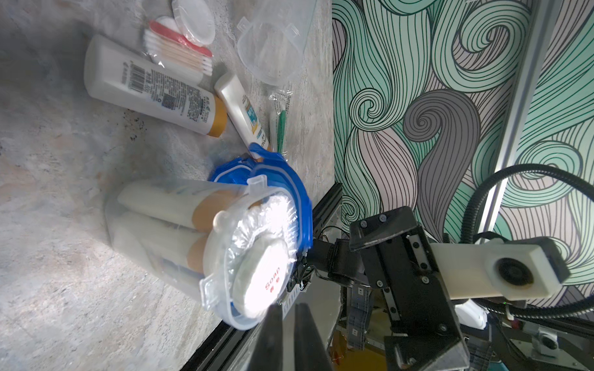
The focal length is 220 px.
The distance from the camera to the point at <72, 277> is 156 mm.
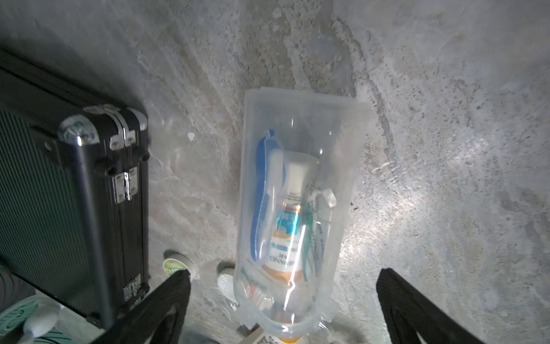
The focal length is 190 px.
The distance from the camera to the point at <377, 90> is 139 mm.
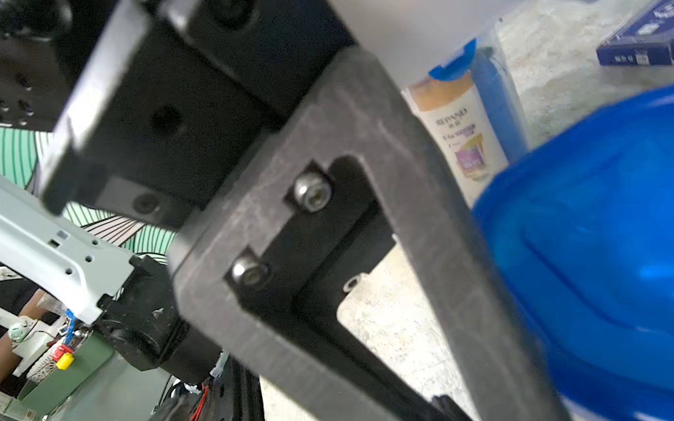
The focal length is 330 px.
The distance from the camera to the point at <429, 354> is 242 mm.
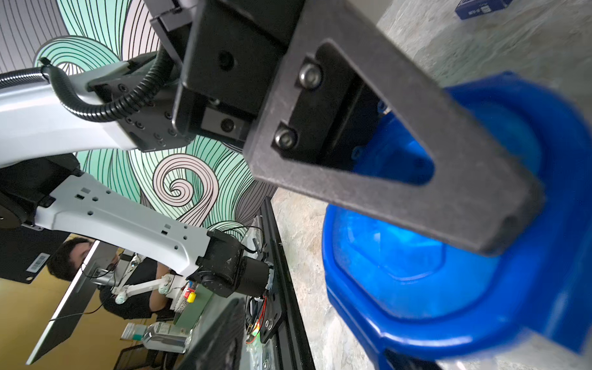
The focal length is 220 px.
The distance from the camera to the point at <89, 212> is 284 mm.
